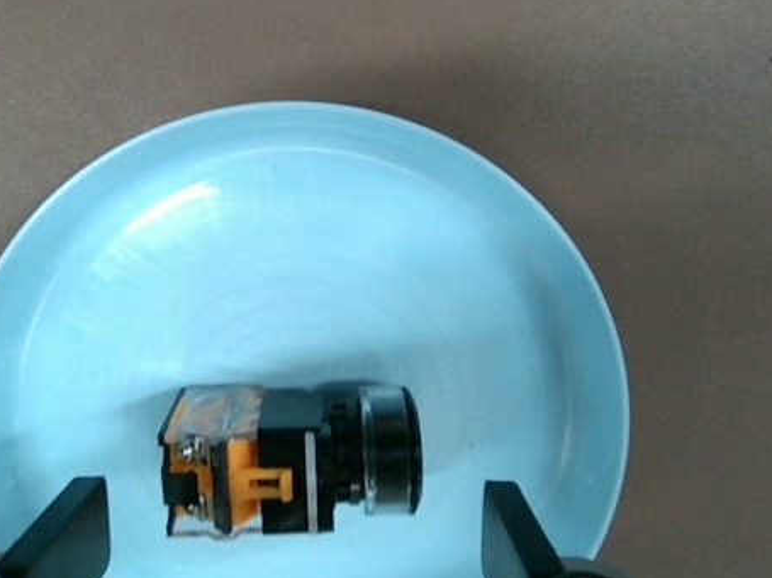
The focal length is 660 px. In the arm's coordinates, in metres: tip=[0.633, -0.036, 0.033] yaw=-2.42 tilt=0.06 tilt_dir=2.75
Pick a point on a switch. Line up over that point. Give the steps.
Switch: at (289, 463)
Where the gripper would land: (295, 514)
Gap right in the image ≈ -0.001 m
Gap up in the image ≈ 0.014 m
Image right, in the arm's axes = (cos(yaw), sin(yaw)) = (cos(-2.42), sin(-2.42)) = (-0.751, -0.661)
Image up, in the arm's axes = (-sin(yaw), cos(yaw)) = (0.661, -0.751)
Move = gap right · image right + gap up · image up = -0.001 · (-0.751, -0.661) + 0.014 · (0.661, -0.751) = (0.010, -0.010) m
New position = tip + move = (0.633, -0.036) + (0.010, -0.010) = (0.643, -0.046) m
Length of the move = √(0.010² + (-0.010)²) = 0.014 m
Already lined up (within 0.02 m)? 0.014 < 0.02, so yes
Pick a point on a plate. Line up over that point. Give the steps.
Plate: at (296, 221)
Where the gripper would land: (295, 514)
Gap right in the image ≈ 0.001 m
Gap up in the image ≈ 0.072 m
Image right, in the arm's axes = (cos(yaw), sin(yaw)) = (cos(-2.42), sin(-2.42)) = (-0.751, -0.661)
Image up, in the arm's axes = (-sin(yaw), cos(yaw)) = (0.661, -0.751)
Move = gap right · image right + gap up · image up = 0.001 · (-0.751, -0.661) + 0.072 · (0.661, -0.751) = (0.047, -0.055) m
New position = tip + move = (0.633, -0.036) + (0.047, -0.055) = (0.680, -0.091) m
Length of the move = √(0.047² + (-0.055)²) = 0.072 m
Already lined up (within 0.02 m)? 0.072 ≥ 0.02, so no
